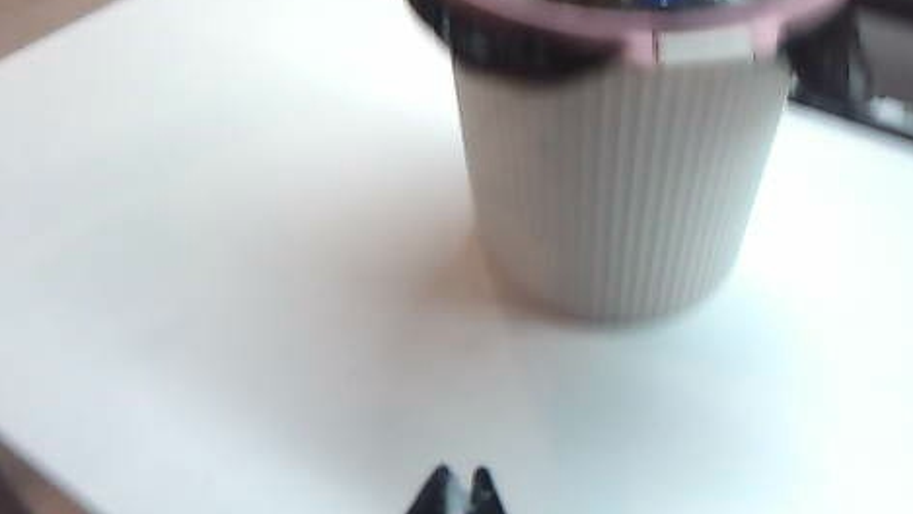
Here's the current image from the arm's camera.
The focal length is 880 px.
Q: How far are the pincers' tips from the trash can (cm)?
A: around 35.7 cm
